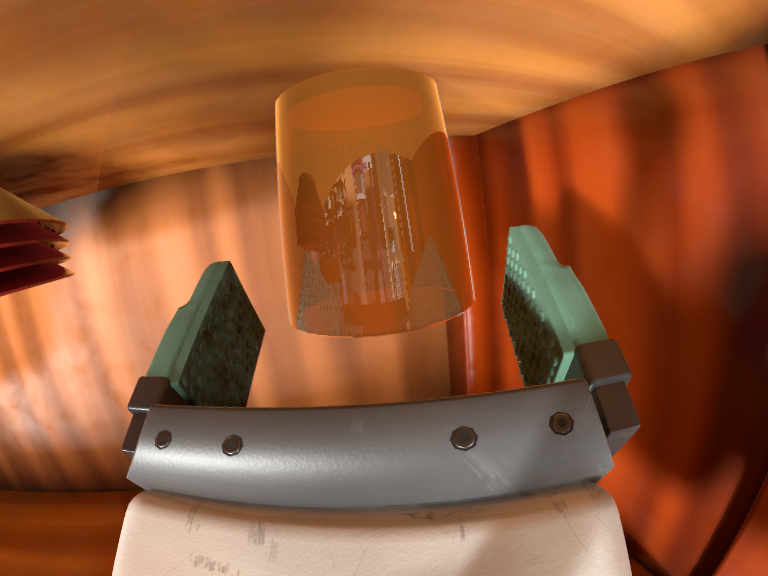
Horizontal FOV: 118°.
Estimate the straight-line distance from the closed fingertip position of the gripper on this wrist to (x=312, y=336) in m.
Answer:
0.152

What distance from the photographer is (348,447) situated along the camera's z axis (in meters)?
0.061

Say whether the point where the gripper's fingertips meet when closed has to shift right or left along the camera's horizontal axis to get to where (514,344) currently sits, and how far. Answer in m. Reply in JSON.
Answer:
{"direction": "right", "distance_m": 0.049}

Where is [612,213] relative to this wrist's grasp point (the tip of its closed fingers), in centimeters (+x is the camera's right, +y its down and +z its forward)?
(11.2, -3.4, 1.8)

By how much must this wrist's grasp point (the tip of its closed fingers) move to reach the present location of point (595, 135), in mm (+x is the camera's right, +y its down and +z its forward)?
(105, -72, 17)

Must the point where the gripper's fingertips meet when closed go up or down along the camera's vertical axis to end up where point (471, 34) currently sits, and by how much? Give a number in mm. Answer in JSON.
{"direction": "up", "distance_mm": 73}

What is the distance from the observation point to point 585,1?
6.4 cm

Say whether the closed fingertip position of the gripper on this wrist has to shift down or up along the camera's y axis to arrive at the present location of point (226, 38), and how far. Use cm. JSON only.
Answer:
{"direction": "up", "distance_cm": 6.2}

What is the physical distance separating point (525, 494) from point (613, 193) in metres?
0.148

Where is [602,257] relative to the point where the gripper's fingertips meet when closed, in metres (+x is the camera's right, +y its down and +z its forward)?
(0.112, -0.014, 0.030)

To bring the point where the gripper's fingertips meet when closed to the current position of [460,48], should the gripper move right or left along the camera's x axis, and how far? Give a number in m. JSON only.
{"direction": "right", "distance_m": 0.029}

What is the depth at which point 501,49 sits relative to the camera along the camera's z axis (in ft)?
0.328

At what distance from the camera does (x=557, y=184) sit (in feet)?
0.599

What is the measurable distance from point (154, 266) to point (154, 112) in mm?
152

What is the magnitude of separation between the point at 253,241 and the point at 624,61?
0.239m

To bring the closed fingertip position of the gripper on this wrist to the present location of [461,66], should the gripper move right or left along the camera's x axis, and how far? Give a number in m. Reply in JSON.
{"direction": "right", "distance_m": 0.032}

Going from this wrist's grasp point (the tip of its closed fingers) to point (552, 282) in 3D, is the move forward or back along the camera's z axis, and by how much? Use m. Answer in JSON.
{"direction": "back", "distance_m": 0.040}

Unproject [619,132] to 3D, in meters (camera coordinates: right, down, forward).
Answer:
(0.106, -0.070, 0.134)

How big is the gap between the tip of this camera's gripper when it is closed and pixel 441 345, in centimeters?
18.6

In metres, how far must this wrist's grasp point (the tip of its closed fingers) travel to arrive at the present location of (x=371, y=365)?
0.168
